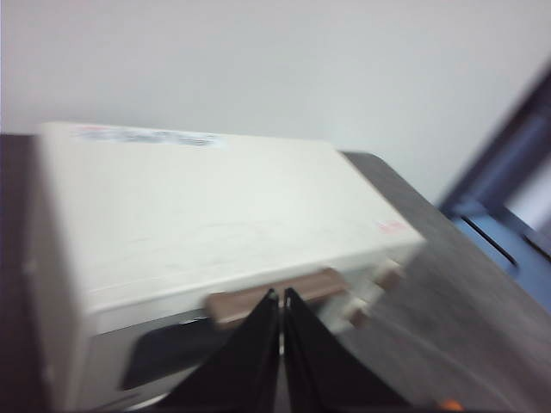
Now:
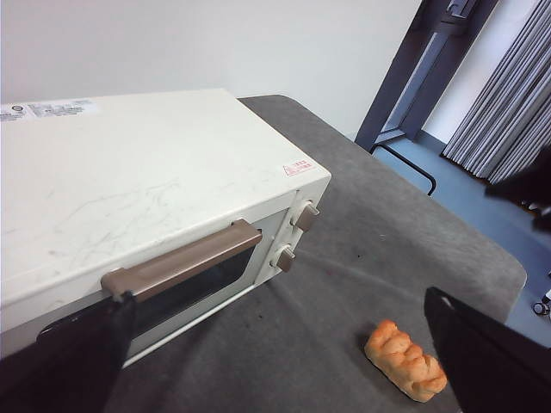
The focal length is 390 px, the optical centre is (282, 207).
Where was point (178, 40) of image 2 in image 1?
[288, 90]
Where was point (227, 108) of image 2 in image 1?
[329, 160]
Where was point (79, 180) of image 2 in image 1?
[201, 204]
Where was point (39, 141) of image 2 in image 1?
[173, 165]
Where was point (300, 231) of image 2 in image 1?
[382, 291]
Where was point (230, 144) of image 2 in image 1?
[329, 193]
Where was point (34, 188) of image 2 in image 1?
[165, 205]
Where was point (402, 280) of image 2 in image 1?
[474, 366]
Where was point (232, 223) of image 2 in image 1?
[324, 270]
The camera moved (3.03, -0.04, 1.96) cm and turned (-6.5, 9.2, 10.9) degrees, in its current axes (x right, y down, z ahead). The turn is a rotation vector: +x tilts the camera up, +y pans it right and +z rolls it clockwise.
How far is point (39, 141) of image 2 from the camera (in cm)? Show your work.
In image 1: (173, 165)
Lens distortion: small
With the camera's turn undone = (173, 165) rotated by (6.5, -9.2, -10.9) degrees = (88, 145)
Disparity in x = 88 − 39 = 49 px
Pixels from centre = 88 − 282 = -194 px
Depth = (focal length × move right − pixels from centre × move ahead) / disparity = (390 × 3.03 − (-194) × 1.96) / 49 = (1181.7 − (-380.24)) / 49 = 1561.94 / 49 = 31.9 cm
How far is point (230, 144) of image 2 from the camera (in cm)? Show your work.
In image 1: (329, 193)
Lens distortion: small
With the camera's turn undone = (329, 193) rotated by (6.5, -9.2, -10.9) degrees = (259, 146)
Disparity in x = 259 − 230 = 29 px
Pixels from centre = 259 − 282 = -23 px
Depth = (focal length × move right − pixels from centre × move ahead) / disparity = (390 × 3.03 − (-23) × 1.96) / 29 = (1181.7 − (-45.08)) / 29 = 1226.78 / 29 = 42.3 cm
